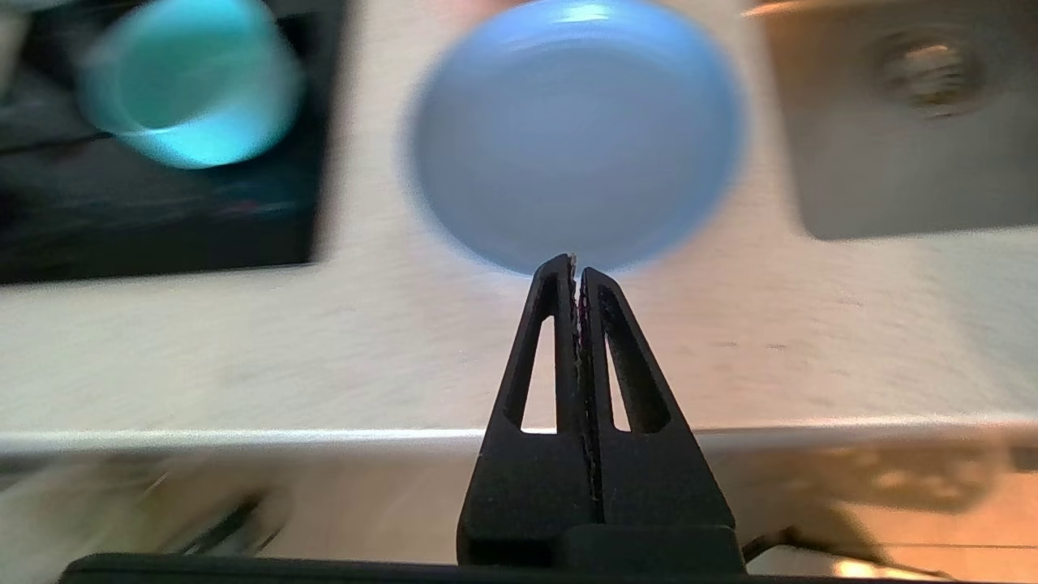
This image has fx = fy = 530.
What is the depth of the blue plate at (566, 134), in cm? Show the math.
Real span ≈ 19.0 cm
Endpoints: (411, 142), (741, 126)
Span in the image = sqrt((741 - 411)^2 + (142 - 126)^2) = 330 px
Depth = focal length * real span / span in the image = 530 * 19.0 / 330 = 30.5 cm
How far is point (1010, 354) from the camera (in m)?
0.254
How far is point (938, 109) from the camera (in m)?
0.298
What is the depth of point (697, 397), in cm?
26.6
